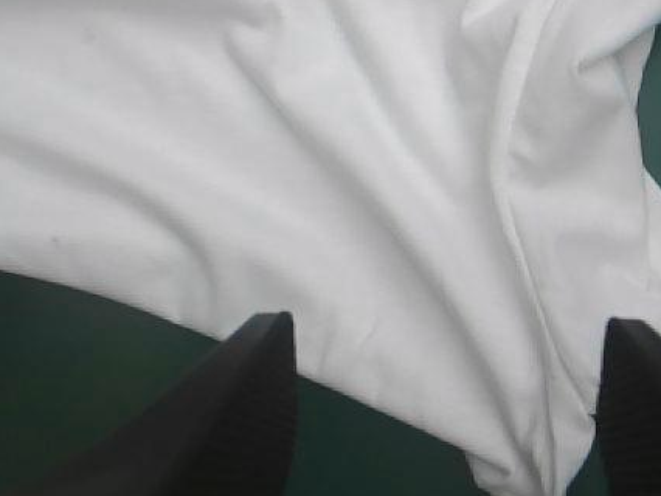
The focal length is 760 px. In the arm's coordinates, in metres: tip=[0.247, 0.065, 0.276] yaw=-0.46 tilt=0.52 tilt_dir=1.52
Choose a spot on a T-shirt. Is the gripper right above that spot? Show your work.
T-shirt: at (331, 113)
Going straight down, the gripper lands at: (541, 303)
Offset right in the picture ≈ -0.091 m
Offset up in the picture ≈ 0.077 m
Picture right, in the arm's axes = (cos(yaw), sin(yaw)) = (cos(-0.46), sin(-0.46)) = (0.896, -0.444)
Picture up, in the arm's axes = (-sin(yaw), cos(yaw)) = (0.444, 0.896)
Move = offset right × picture right + offset up × picture up = -0.091 × (0.896, -0.444) + 0.077 × (0.444, 0.896) = (-0.047, 0.109) m
New position = tip + move = (0.247, 0.065) + (-0.047, 0.109) = (0.200, 0.174) m
Distance to move = √((-0.047)² + 0.109²) = 0.119 m
Lined up (within 0.02 m)? 0.119 ≥ 0.02, so no
